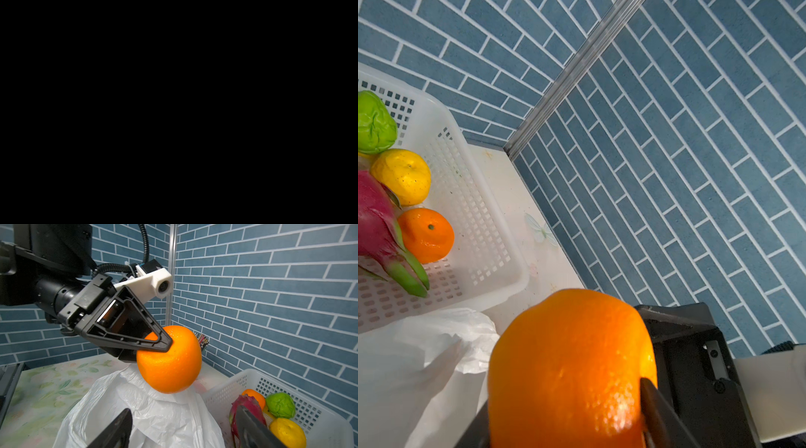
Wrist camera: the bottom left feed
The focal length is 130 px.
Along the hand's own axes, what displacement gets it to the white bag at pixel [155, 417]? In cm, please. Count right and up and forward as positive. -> -4.8, -13.5, +8.7
